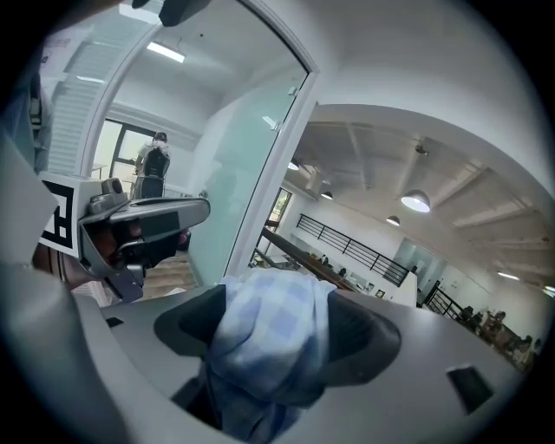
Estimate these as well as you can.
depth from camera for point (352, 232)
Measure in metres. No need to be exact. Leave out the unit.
4.90
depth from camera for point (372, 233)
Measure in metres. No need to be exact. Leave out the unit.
4.44
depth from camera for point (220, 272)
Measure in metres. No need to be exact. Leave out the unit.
1.07
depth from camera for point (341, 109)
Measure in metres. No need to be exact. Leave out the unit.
0.68
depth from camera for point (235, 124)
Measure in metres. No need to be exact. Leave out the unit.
1.11
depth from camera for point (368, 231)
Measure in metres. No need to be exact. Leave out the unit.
4.52
